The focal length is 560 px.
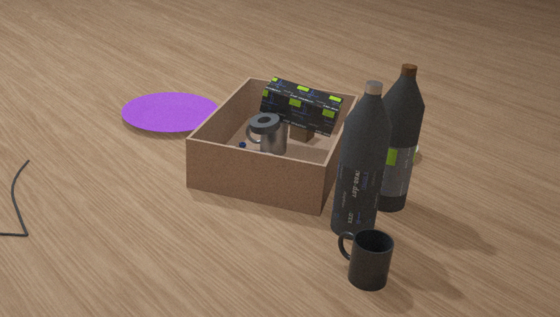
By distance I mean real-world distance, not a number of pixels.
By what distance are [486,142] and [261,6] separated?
1.481m

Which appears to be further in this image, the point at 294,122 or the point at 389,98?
the point at 294,122

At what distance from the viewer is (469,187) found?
1.309m

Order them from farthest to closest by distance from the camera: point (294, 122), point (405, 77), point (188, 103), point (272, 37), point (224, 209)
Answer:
point (272, 37) → point (188, 103) → point (294, 122) → point (224, 209) → point (405, 77)

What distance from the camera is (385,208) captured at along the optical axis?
1.188 meters

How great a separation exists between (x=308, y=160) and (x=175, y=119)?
393 mm

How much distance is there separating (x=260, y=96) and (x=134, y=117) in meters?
0.341

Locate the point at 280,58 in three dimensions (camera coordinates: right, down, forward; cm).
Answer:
(0.4, -36.2, 203.0)

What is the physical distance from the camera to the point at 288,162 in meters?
1.124

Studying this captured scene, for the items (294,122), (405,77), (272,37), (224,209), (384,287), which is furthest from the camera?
(272,37)

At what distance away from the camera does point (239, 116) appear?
147.2 cm

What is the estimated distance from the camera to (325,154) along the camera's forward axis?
4.591 feet

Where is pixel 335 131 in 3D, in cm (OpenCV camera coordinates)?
(14.9, -7.2, 150.0)

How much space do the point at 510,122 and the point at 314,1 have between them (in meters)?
1.458

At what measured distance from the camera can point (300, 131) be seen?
143.6cm

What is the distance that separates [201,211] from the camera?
3.771 ft

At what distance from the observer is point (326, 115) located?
1.294 metres

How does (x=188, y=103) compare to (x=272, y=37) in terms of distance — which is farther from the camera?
(x=272, y=37)

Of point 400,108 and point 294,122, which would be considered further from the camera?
point 294,122

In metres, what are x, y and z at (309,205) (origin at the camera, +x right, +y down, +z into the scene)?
(0.061, 0.096, 1.155)

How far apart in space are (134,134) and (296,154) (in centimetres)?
41.7

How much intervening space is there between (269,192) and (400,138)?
0.947 feet

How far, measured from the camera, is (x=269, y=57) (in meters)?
2.034
